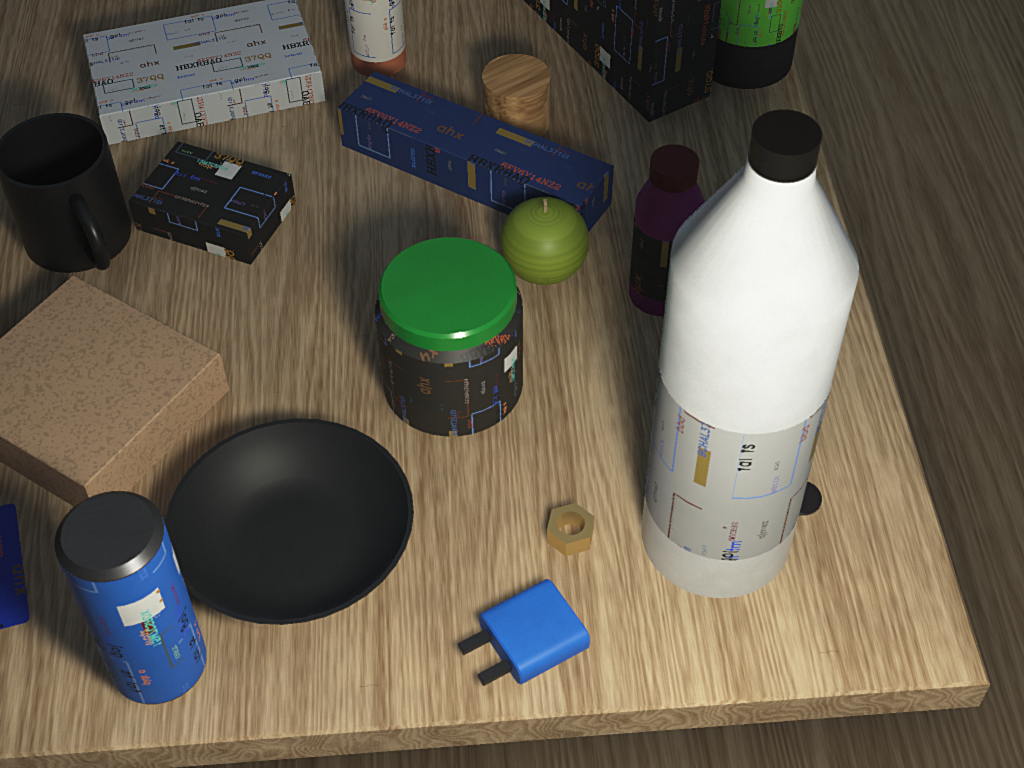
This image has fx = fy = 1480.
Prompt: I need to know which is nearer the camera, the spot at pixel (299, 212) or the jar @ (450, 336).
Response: jar @ (450, 336)

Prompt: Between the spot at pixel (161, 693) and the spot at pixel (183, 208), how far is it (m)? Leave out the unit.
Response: 0.361

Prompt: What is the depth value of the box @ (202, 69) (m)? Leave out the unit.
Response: 1.110

